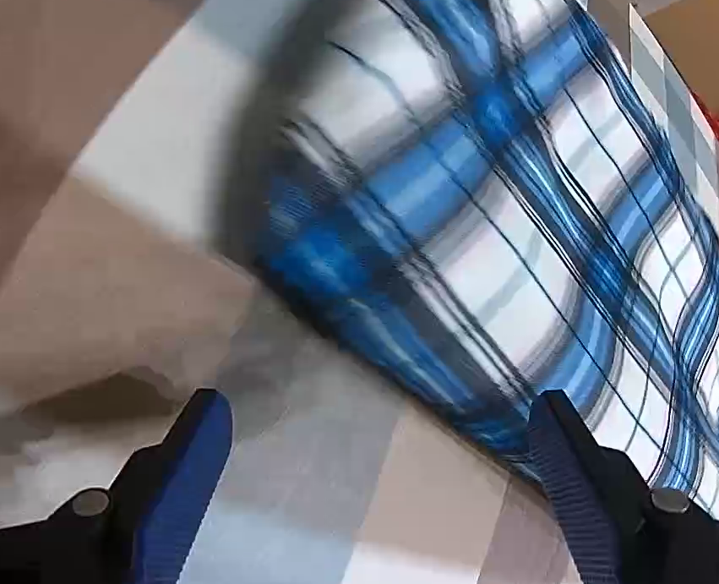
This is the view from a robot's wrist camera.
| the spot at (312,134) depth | 5.4 inches. |
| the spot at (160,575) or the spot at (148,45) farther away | The spot at (148,45). |
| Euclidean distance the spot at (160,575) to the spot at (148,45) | 5.5 inches. |
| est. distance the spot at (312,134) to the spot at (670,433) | 9.1 inches. |
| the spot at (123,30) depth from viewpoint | 5.1 inches. |
